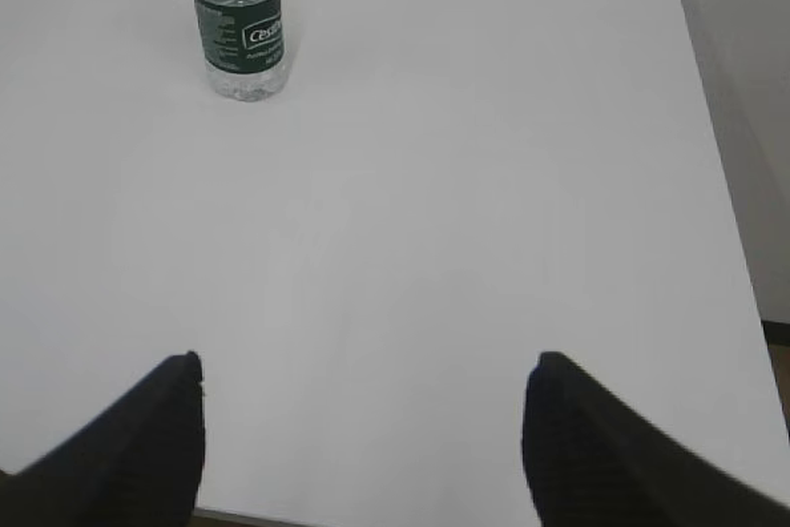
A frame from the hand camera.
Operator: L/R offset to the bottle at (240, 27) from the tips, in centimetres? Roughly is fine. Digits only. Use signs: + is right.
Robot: -7
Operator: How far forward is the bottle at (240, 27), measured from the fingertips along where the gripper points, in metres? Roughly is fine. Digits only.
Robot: 0.36
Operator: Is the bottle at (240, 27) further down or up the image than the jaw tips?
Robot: up
